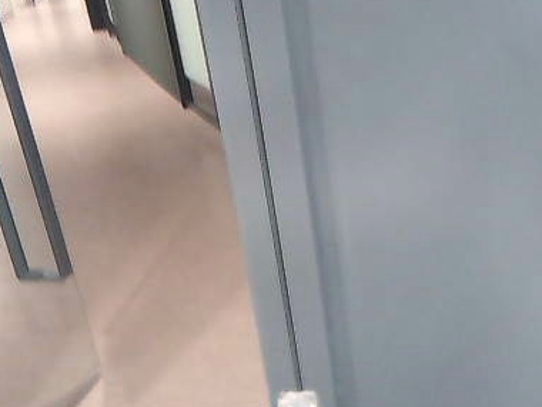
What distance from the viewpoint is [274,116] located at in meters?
0.397

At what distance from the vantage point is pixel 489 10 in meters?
0.349

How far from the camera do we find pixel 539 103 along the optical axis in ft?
1.187

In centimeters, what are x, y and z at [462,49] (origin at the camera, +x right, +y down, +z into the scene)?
(11.0, -8.9, 36.2)

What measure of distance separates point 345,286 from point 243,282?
1929 millimetres

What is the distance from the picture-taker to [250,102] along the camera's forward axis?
39.5 centimetres

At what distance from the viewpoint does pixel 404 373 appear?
0.468 meters

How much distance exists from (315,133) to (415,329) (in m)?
0.157

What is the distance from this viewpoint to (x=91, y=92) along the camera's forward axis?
5379mm

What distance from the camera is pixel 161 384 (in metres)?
1.898

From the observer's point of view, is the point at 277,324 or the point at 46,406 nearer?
the point at 277,324

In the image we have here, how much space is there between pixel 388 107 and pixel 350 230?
89 mm

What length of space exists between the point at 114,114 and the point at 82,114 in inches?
10.83

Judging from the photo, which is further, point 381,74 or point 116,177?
point 116,177

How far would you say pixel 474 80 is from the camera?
0.367m

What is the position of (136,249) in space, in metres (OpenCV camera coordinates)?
(-0.545, 0.184, 2.733)

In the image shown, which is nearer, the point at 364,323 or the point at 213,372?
the point at 364,323
